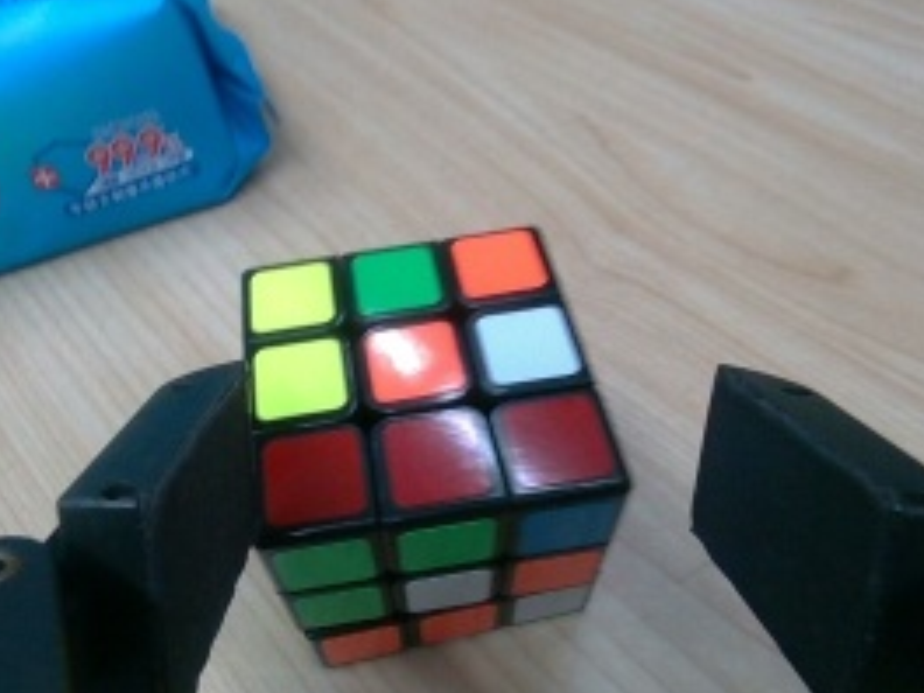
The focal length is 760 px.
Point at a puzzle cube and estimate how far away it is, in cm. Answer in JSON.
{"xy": [425, 425], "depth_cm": 11.7}
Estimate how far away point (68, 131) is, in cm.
19.7
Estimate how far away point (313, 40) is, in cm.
29.2
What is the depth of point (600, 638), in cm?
15.1
